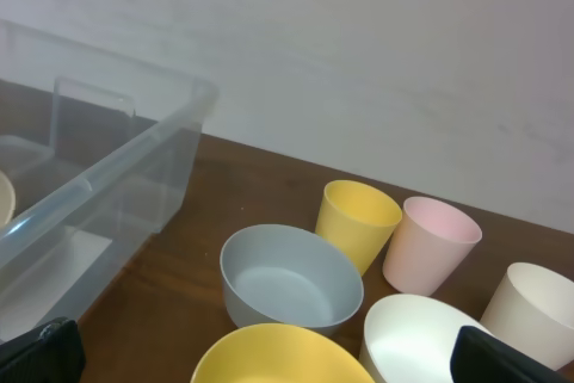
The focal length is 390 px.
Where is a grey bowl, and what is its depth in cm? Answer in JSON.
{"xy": [292, 284], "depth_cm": 36.4}
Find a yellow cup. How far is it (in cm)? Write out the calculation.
Position in the image: (351, 226)
Edge pixels: (323, 199), (385, 242)
Size in the image = sqrt((385 - 323)^2 + (242 - 199)^2) = 75 px
Real size ≈ 6.8 cm
Depth = focal length * real size / size in the image = 390 * 6.8 / 75 = 35.4 cm
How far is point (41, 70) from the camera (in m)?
0.40
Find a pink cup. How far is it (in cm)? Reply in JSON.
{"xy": [436, 236], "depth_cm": 34.2}
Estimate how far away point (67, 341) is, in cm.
8.9
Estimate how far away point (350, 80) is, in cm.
54.8
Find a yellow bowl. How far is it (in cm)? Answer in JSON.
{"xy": [277, 380], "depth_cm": 27.0}
